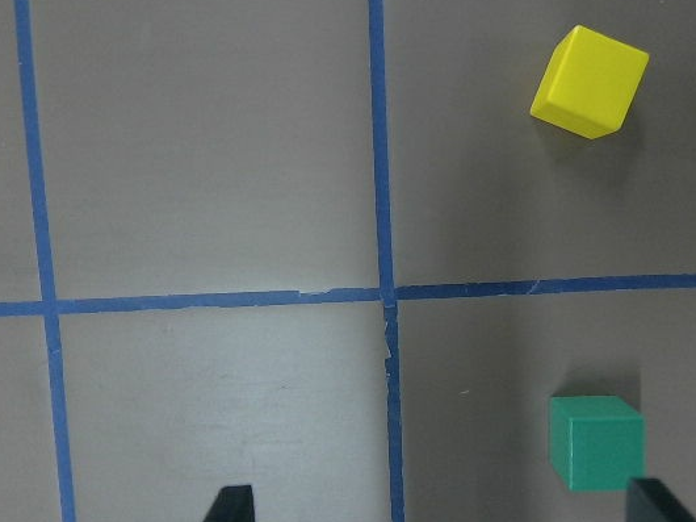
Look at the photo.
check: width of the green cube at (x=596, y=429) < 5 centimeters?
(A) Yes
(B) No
(B) No
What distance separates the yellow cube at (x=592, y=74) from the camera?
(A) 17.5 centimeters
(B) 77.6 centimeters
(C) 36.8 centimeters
(C) 36.8 centimeters
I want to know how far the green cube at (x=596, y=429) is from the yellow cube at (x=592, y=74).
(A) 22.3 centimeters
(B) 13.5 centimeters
(A) 22.3 centimeters
